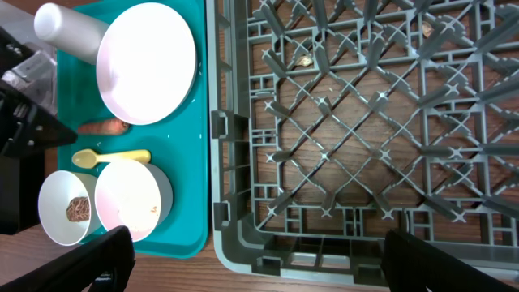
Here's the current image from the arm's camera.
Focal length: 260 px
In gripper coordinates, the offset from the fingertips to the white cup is 10.9 inches left, 2.6 inches up and 13.5 inches forward.
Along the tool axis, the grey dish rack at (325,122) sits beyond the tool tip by 9.5 inches.
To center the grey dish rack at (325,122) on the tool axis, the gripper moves 3.3 inches right and 1.6 inches down.
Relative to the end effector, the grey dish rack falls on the right.
